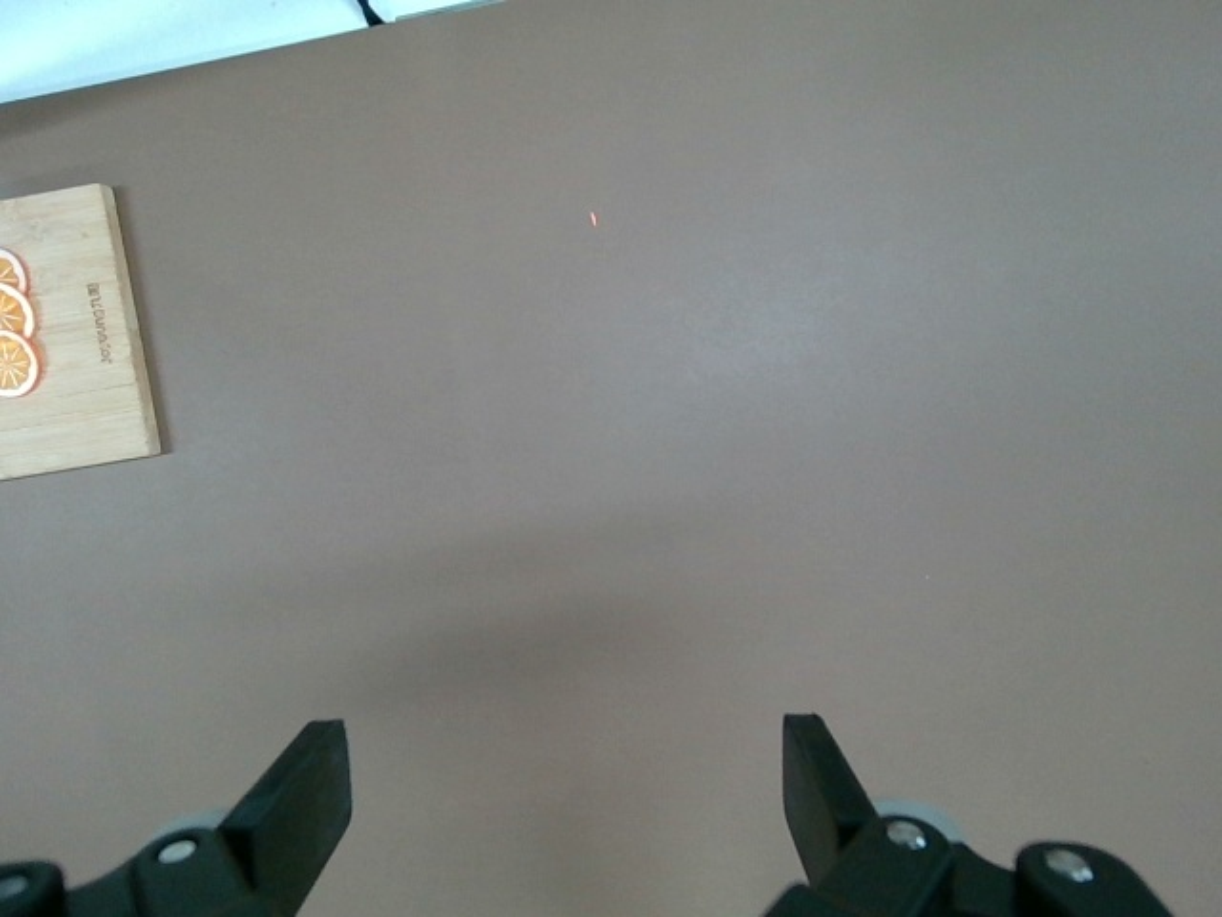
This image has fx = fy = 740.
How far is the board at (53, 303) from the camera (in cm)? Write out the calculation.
Actual size ≈ 23.7 cm
Endpoints: (36, 195), (81, 467)
Apparent size = √((81 - 36)² + (467 - 195)²) = 276 px
Distance = focal length × actual size / apparent size = 740 × 23.7 / 276 = 63.5 cm
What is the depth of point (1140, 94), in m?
0.588
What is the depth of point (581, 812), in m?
0.660
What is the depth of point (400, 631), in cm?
65.9
